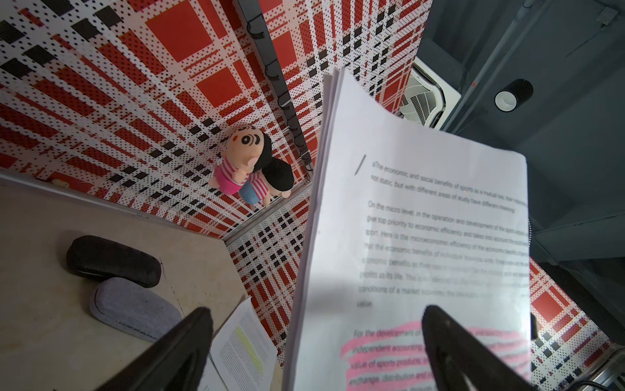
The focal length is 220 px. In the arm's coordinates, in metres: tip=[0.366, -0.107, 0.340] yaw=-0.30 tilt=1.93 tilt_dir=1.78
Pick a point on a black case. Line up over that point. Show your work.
Black case: pixel (98, 258)
Where the gripper would land: (293, 337)
Error right in the picture ≈ -0.206 m
Error up in the picture ≈ 0.262 m
Picture right, in the arm's axes = (cos(yaw), sin(yaw)) = (cos(-0.30), sin(-0.30)) = (0.955, -0.296)
Picture up, in the arm's axes = (-sin(yaw), cos(yaw)) = (0.296, 0.955)
Move = error right × picture right + error up × picture up = -0.206 × (0.955, -0.296) + 0.262 × (0.296, 0.955) = (-0.119, 0.311) m
New position = tip + move = (0.366, -0.107) + (-0.119, 0.311) = (0.247, 0.204) m
Length of the move = √((-0.119)² + 0.311²) = 0.333 m
Lined up before moving (within 0.02 m)? 0.333 ≥ 0.02, so no
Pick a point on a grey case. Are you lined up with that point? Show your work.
Grey case: pixel (124, 304)
Where the gripper would land: (293, 337)
Error right in the picture ≈ -0.123 m
Error up in the picture ≈ 0.262 m
Picture right, in the arm's axes = (cos(yaw), sin(yaw)) = (cos(-0.30), sin(-0.30)) = (0.955, -0.296)
Picture up, in the arm's axes = (-sin(yaw), cos(yaw)) = (0.296, 0.955)
Move = error right × picture right + error up × picture up = -0.123 × (0.955, -0.296) + 0.262 × (0.296, 0.955) = (-0.040, 0.287) m
New position = tip + move = (0.366, -0.107) + (-0.040, 0.287) = (0.326, 0.180) m
Length of the move = √((-0.040)² + 0.287²) = 0.290 m
Lined up (within 0.02 m)? 0.290 ≥ 0.02, so no
